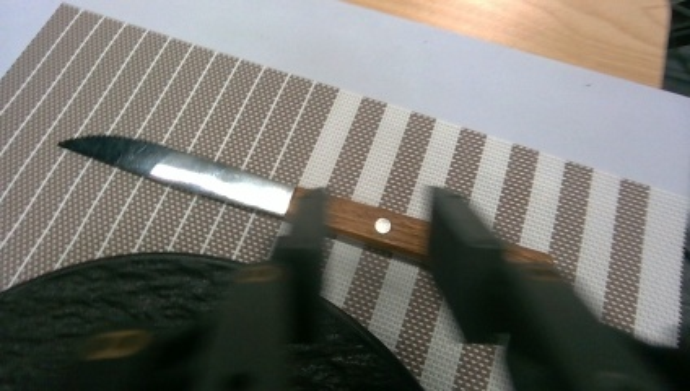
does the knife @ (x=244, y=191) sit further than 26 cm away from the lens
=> No
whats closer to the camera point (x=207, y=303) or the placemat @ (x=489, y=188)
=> Point (x=207, y=303)
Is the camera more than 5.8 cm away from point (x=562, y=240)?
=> Yes
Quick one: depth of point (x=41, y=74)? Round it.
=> 17 cm
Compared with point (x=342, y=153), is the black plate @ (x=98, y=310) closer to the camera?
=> Yes
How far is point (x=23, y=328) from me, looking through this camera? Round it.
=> 11 cm
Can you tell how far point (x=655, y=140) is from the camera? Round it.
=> 15 cm
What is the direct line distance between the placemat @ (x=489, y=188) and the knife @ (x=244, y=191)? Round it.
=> 10 cm
